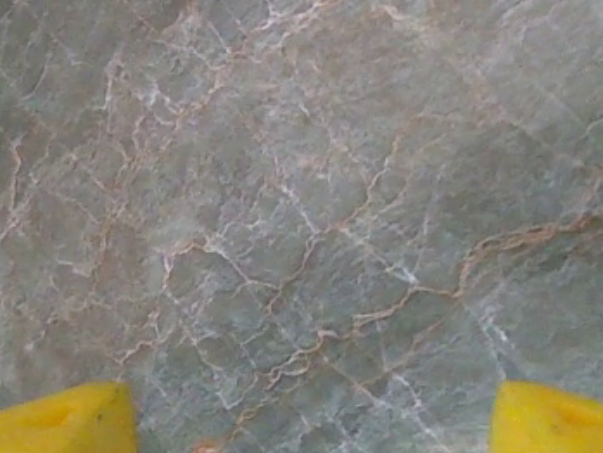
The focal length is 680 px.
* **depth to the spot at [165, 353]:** 6.9 in
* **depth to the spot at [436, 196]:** 4.9 in
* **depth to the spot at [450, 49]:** 4.5 in
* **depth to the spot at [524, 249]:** 4.7 in
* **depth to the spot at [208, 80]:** 5.7 in
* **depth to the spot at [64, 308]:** 7.7 in
